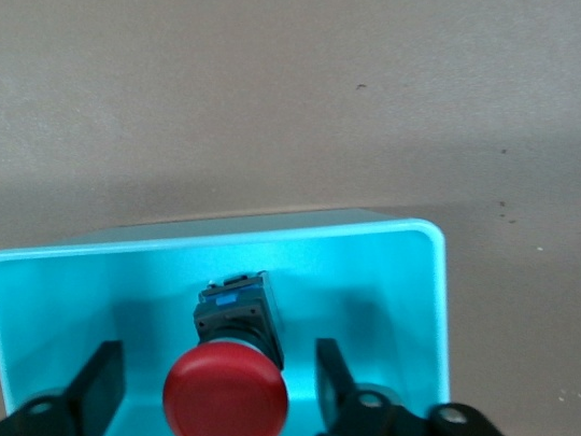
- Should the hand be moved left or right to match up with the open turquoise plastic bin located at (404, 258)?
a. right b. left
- a
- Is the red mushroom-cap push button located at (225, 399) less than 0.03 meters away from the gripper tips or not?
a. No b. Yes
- a
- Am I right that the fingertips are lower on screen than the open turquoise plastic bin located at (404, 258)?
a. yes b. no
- a
